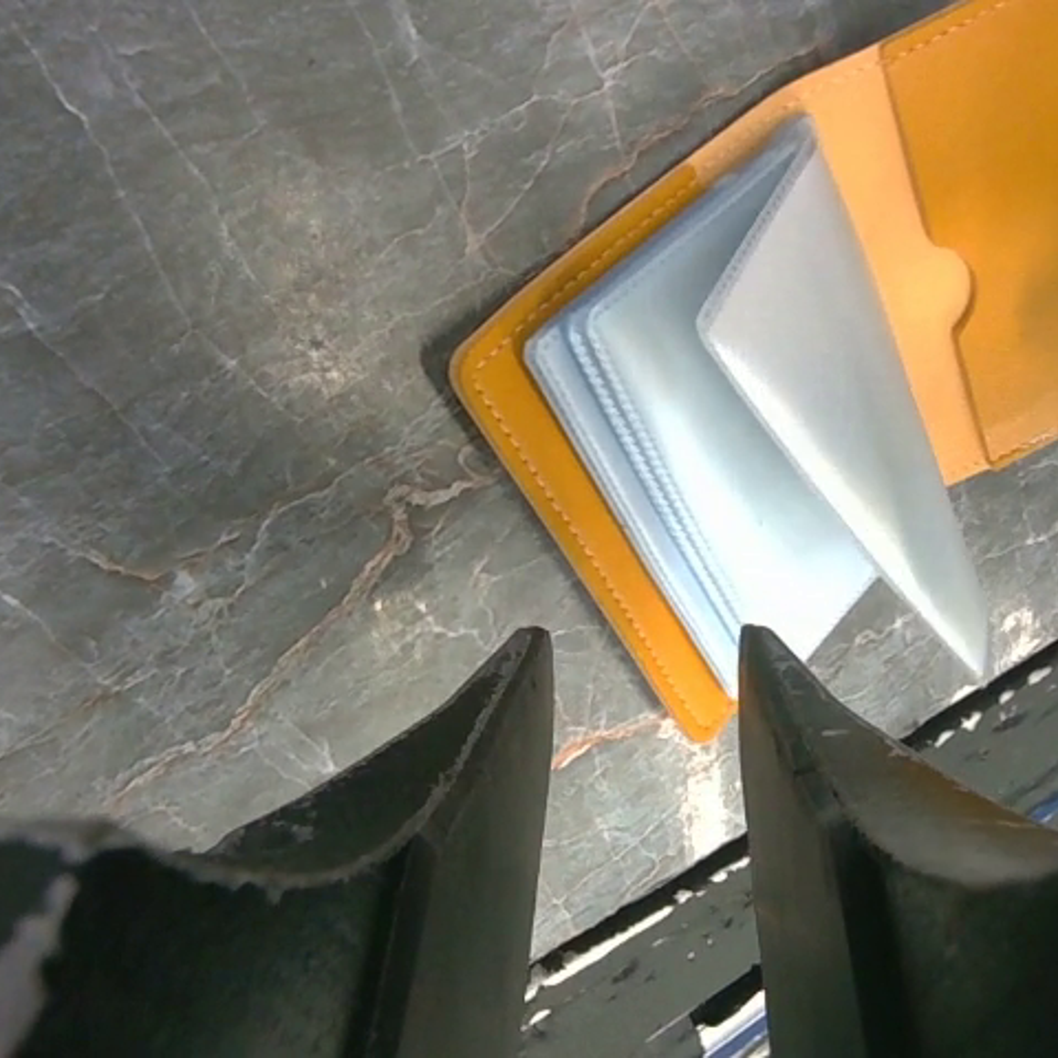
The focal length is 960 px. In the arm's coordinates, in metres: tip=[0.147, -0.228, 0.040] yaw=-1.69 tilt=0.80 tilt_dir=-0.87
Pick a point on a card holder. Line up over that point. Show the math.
Card holder: at (1045, 170)
Where the gripper would land: (535, 584)
Gap right in the picture ≈ 0.101 m
Gap up in the picture ≈ 0.072 m
Picture right, in the arm's axes = (cos(yaw), sin(yaw)) = (cos(-1.69), sin(-1.69)) = (-0.119, -0.993)
Picture up, in the arm's axes = (-sin(yaw), cos(yaw)) = (0.993, -0.119)
Move = gap right × picture right + gap up × picture up = 0.101 × (-0.119, -0.993) + 0.072 × (0.993, -0.119) = (0.059, -0.109) m
Target = tip + move = (0.147, -0.228) + (0.059, -0.109) = (0.206, -0.337) m
Length of the move = √(0.059² + (-0.109)²) = 0.124 m
Lined up already (within 0.02 m)? 0.124 ≥ 0.02, so no
